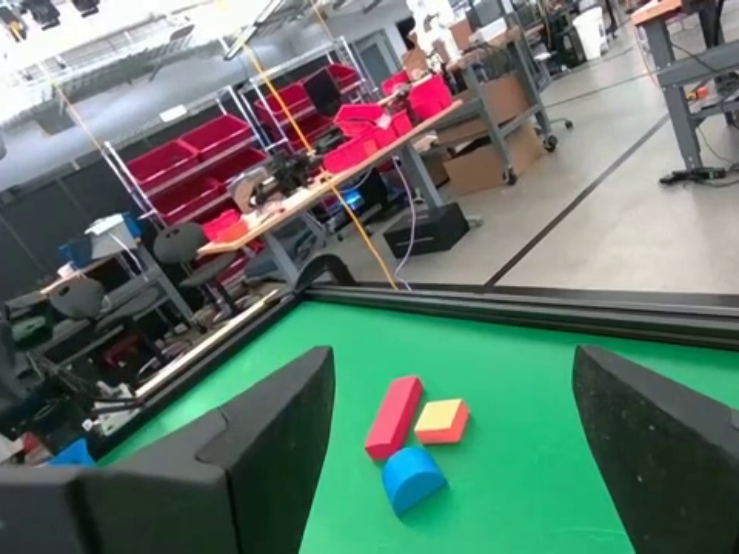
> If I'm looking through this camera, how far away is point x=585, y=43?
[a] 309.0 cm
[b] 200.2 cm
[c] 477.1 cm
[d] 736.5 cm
c
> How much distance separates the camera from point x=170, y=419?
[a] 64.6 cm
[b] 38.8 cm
a
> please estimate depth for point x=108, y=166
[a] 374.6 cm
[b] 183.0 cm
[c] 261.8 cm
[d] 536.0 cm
a
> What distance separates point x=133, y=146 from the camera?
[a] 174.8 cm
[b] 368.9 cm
b
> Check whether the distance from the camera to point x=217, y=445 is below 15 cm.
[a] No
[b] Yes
b
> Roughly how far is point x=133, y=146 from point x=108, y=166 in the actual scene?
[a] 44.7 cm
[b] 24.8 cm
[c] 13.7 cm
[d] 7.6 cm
b
